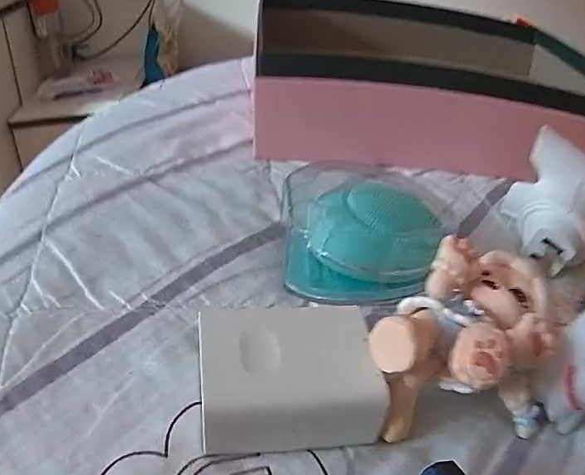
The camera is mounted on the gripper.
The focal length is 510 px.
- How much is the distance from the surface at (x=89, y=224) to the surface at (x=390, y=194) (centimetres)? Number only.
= 12.4
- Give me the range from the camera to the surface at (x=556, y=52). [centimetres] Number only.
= 41.5
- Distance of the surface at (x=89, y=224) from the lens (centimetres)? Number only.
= 20.5
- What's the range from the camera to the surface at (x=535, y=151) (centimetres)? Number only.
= 20.7
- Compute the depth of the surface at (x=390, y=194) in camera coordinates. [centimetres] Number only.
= 19.3
